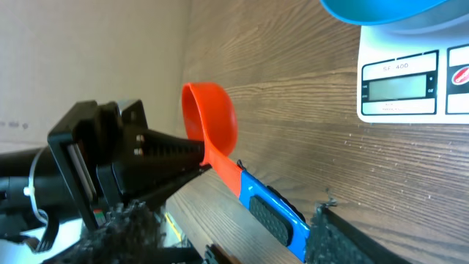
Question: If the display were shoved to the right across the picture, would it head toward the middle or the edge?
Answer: The edge

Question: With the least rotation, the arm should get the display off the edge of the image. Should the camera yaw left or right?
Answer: Left

